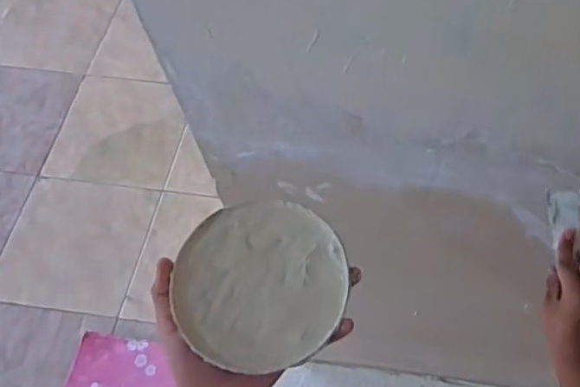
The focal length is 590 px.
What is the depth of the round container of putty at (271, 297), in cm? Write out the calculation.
Edge pixels: (169, 287), (351, 287)
Physical size ≈ 15.8 cm
Size in the image = 351 - 169 = 182 px
Depth = focal length · physical size / size in the image = 590 · 15.8 / 182 = 51.2 cm
